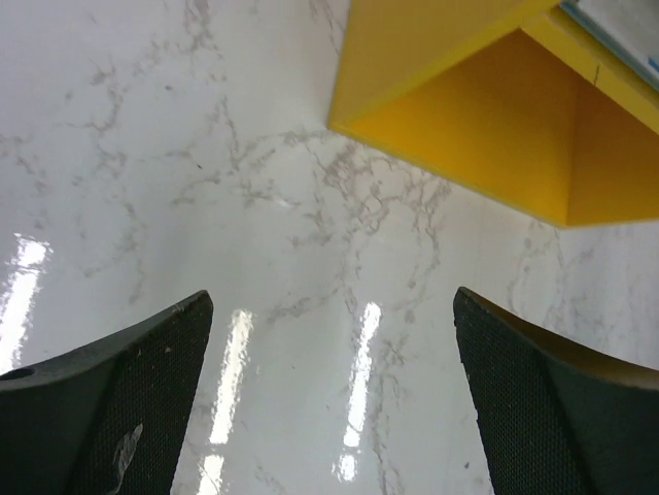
the surface at (545, 144) or the surface at (201, 263) farther away: the surface at (545, 144)
distance to the surface at (53, 145) minus distance to the surface at (505, 433): 143 millimeters
viewer distance to the surface at (387, 321): 368 millimeters
distance the surface at (110, 65) to the surface at (545, 144): 452 millimeters
range to the surface at (25, 21): 245 millimeters
the surface at (110, 65) z-depth: 267 millimeters
